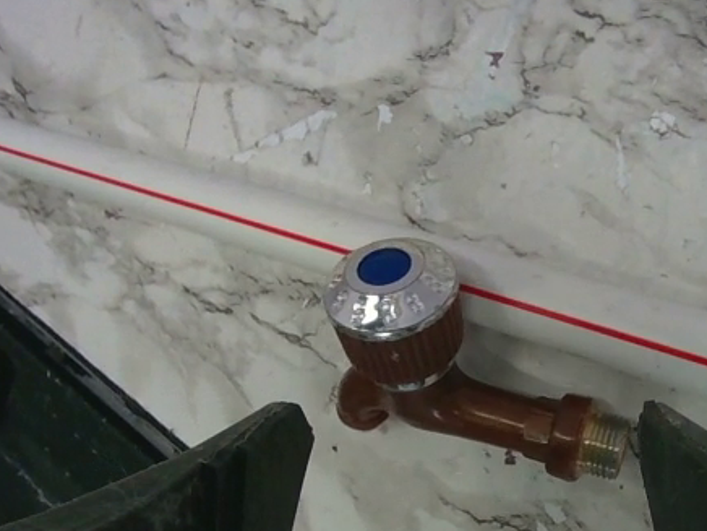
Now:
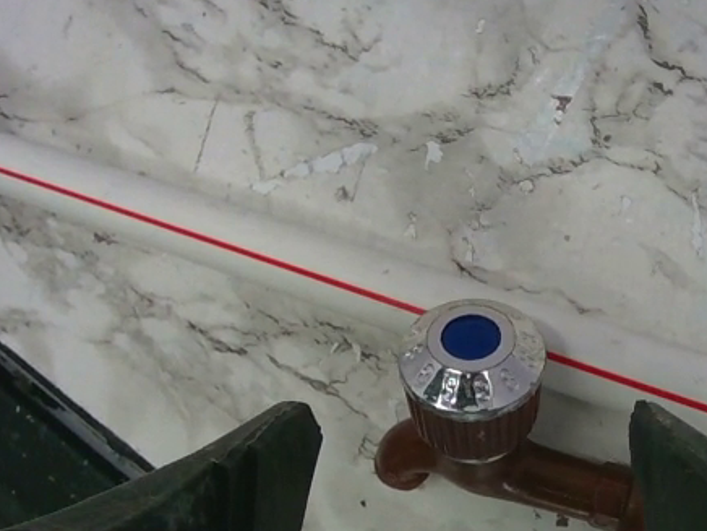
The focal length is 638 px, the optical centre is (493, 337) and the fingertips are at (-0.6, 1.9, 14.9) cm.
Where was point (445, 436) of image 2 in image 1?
[366, 360]
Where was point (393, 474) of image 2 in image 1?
[350, 414]
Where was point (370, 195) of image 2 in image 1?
[331, 158]
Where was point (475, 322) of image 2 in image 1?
[391, 254]
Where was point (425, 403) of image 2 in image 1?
[341, 326]
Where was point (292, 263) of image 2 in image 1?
[259, 221]
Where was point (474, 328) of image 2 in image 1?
[388, 259]
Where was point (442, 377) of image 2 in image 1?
[354, 302]
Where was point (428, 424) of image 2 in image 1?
[353, 350]
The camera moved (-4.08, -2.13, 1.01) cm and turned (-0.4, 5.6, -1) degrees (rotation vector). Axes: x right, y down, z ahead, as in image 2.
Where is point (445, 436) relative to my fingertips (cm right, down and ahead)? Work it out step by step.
Same point in image 1: (366, 360)
Lens distortion: small
Without the rotation = (366, 360) rotated by (0.4, -5.6, 1) degrees = (299, 353)
Disparity in x = 299 - 445 = -146 px
Pixels from centre = 299 - 493 = -194 px
Depth = (focal length · move right - pixels from centre · move ahead) / disparity = (638 · (-4.08) - (-194) · 1.01) / (-146) = (-2603.04 - (-195.94)) / (-146) = -2407.1 / (-146) = 16.5 cm
Right of the camera = (x - centre x) · depth / focal length = (445 - 493) · 16.5 / 638 = -1.2 cm
Down from the camera = (y - centre y) · depth / focal length = (436 - 337) · 16.5 / 638 = 2.6 cm
Offset = (right, down, depth) - fingertips = (-1.2, 2.6, 16.5) - (-0.6, 1.9, 14.9) = (-0.6, 0.7, 1.6) cm
If I closed now, would that point be between the fingertips? maybe
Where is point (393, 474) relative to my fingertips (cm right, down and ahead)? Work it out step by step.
Same point in image 1: (350, 414)
Lens distortion: small
Without the rotation = (350, 414) rotated by (0.4, -5.6, 1) degrees = (282, 408)
Disparity in x = 282 - 393 = -111 px
Pixels from centre = 282 - 493 = -211 px
Depth = (focal length · move right - pixels from centre · move ahead) / disparity = (638 · (-4.08) - (-211) · 1.01) / (-111) = (-2603.04 - (-213.11)) / (-111) = -2389.93 / (-111) = 21.5 cm
Right of the camera = (x - centre x) · depth / focal length = (393 - 493) · 21.5 / 638 = -3.4 cm
Down from the camera = (y - centre y) · depth / focal length = (474 - 337) · 21.5 / 638 = 4.6 cm
Offset = (right, down, depth) - fingertips = (-3.4, 4.6, 21.5) - (-0.6, 1.9, 14.9) = (-2.8, 2.7, 6.6) cm
If I closed now, would that point be between the fingertips? no
